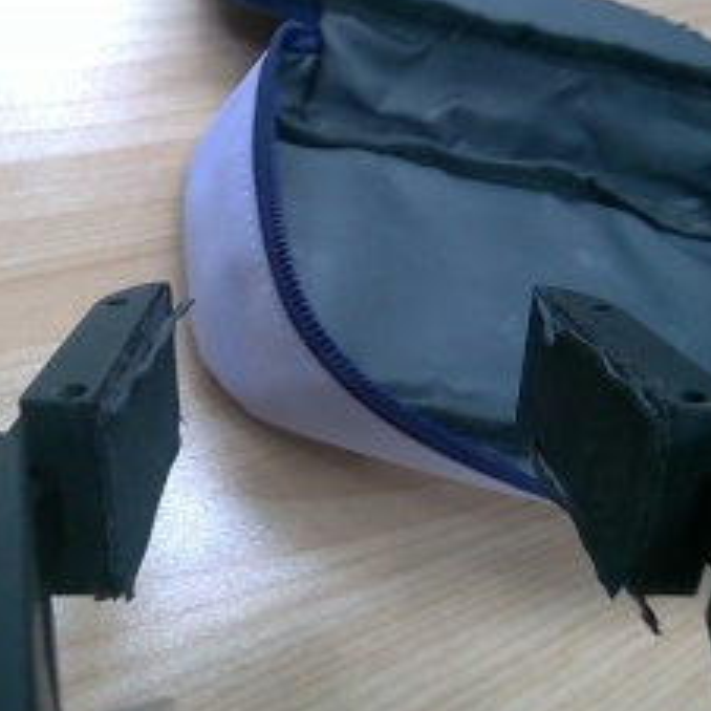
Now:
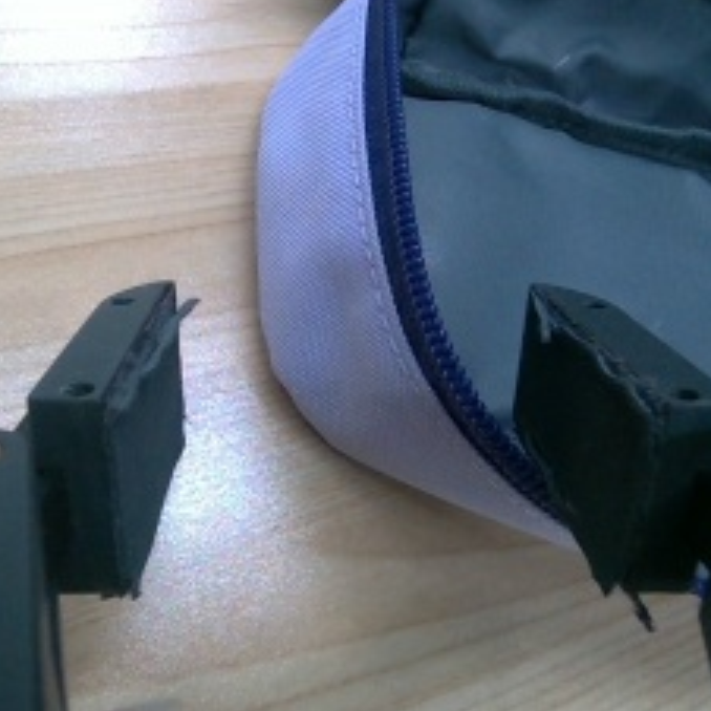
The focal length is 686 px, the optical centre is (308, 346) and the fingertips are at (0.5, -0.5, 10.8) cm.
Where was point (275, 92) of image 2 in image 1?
[198, 147]
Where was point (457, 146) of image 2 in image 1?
[349, 183]
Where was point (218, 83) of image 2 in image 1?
[154, 142]
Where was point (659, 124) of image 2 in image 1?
[518, 158]
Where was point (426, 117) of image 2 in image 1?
[322, 162]
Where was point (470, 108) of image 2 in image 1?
[359, 153]
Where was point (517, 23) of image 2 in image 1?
[392, 85]
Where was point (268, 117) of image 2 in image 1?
[193, 167]
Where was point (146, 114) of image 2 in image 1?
[95, 170]
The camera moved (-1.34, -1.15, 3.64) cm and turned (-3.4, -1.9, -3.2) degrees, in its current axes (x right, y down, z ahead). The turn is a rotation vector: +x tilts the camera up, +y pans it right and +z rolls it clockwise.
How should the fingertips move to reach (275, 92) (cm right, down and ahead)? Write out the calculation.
In image 1: (198, 147)
Lens distortion: small
With the camera's turn undone = (198, 147) rotated by (3.4, 1.9, 3.2) degrees = (232, 98)
Shift in x = 232 - 275 = -43 px
Pixels from centre = 232 - 308 = -76 px
Depth = (focal length * move right - pixels from centre * move ahead) / shift = (686 * (-1.34) - (-76) * 3.64) / (-43) = (-919.24 - (-276.64)) / (-43) = -642.6 / (-43) = 14.9 cm
Right of the camera = (x - centre x) * depth / focal length = (275 - 308) * 14.9 / 686 = -0.7 cm
Down from the camera = (y - centre y) * depth / focal length = (92 - 346) * 14.9 / 686 = -5.5 cm
Offset = (right, down, depth) - fingertips = (-0.7, -5.5, 14.9) - (0.5, -0.5, 10.8) = (-1.2, -5.0, 4.1) cm
Would closing now pinch that exact spot? no
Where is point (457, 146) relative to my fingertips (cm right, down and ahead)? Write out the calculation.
In image 1: (349, 183)
Lens distortion: small
With the camera's turn undone = (349, 183) rotated by (3.4, 1.9, 3.2) degrees = (383, 142)
Shift in x = 383 - 457 = -74 px
Pixels from centre = 383 - 308 = 75 px
Depth = (focal length * move right - pixels from centre * move ahead) / shift = (686 * (-1.34) - 75 * 3.64) / (-74) = (-919.24 - 273) / (-74) = -1192.24 / (-74) = 16.1 cm
Right of the camera = (x - centre x) * depth / focal length = (457 - 308) * 16.1 / 686 = 3.5 cm
Down from the camera = (y - centre y) * depth / focal length = (146 - 346) * 16.1 / 686 = -4.7 cm
Offset = (right, down, depth) - fingertips = (3.5, -4.7, 16.1) - (0.5, -0.5, 10.8) = (3.0, -4.2, 5.3) cm
Would closing now pinch that exact spot? no
